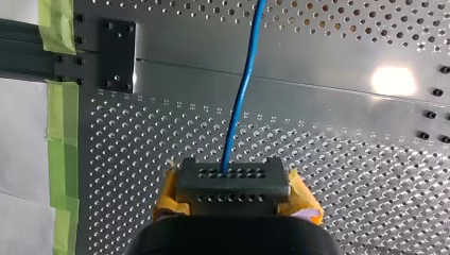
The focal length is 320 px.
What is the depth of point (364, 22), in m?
0.416
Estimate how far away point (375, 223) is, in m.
0.487
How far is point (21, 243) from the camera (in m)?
0.581
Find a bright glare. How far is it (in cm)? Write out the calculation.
Pixel: (394, 81)
Edge pixels: (372, 79), (415, 82)
Size in pixels = √((415 − 372)² + (82 − 79)²) = 43 px
Real size ≈ 5.6 cm
Distance = focal length × real size / size in pixels = 320 × 5.6 / 43 = 41.7 cm
